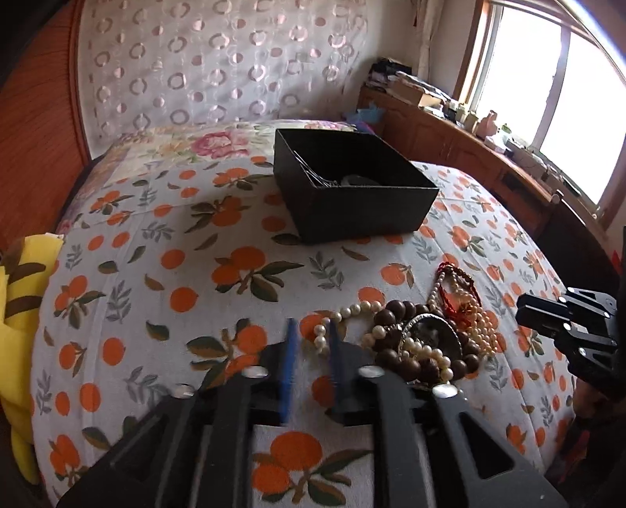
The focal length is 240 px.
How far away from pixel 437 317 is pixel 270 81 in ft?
6.862

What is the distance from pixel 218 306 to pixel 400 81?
2032 millimetres

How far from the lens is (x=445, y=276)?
0.202 metres

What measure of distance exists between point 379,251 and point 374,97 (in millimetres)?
2105

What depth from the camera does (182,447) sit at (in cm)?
4.3

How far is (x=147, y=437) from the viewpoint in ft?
0.141

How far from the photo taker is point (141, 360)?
0.115 metres

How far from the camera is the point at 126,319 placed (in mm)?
129

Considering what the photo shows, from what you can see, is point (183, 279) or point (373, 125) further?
point (373, 125)

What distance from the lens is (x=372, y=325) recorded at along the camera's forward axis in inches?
6.25

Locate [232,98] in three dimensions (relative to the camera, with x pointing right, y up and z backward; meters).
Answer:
(-0.638, 1.343, -1.507)

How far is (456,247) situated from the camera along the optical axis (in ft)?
0.766

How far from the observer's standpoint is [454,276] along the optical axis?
0.199 meters

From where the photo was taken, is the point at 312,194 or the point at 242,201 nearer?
the point at 312,194

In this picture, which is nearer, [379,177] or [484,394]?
[484,394]

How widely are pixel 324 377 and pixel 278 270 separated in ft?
0.277

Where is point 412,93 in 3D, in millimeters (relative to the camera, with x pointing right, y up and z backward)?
(734, 1270, -1329)
